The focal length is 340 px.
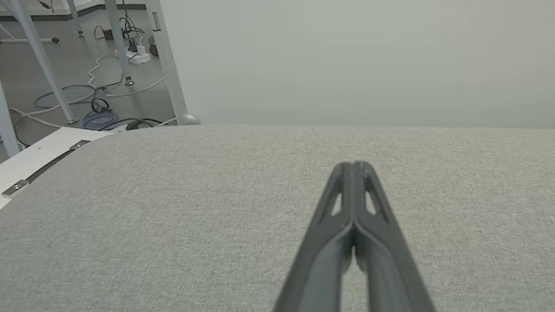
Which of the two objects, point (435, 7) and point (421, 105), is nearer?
point (435, 7)

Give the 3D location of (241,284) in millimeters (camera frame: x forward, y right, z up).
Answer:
(257, -26, -96)

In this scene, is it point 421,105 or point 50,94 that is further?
point 50,94

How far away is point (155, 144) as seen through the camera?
45.7 cm

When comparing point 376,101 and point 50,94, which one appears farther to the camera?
point 50,94

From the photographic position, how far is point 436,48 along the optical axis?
578 mm

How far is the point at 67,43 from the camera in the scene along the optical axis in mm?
2295

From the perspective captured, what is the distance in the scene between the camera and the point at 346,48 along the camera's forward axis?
61.5cm

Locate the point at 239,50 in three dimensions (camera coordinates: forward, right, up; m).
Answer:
(0.662, -0.071, 0.206)

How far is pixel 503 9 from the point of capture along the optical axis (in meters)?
0.513

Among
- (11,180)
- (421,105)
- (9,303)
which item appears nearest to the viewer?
(9,303)

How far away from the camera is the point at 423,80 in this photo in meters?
0.618

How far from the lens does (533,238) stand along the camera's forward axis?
0.248 m

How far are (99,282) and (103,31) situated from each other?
242.5 centimetres

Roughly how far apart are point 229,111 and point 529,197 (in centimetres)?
59.5

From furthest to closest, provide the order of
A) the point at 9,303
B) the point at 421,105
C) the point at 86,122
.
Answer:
the point at 86,122, the point at 421,105, the point at 9,303

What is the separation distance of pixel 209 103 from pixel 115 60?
1431 mm

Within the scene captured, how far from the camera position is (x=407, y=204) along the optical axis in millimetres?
298

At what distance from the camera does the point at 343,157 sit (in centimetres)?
37.6

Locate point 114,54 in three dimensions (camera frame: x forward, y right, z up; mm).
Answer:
(2004, -891, 567)

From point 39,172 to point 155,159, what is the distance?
50.0cm

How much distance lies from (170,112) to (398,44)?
101.0cm

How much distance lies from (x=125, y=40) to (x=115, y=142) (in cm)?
173.4
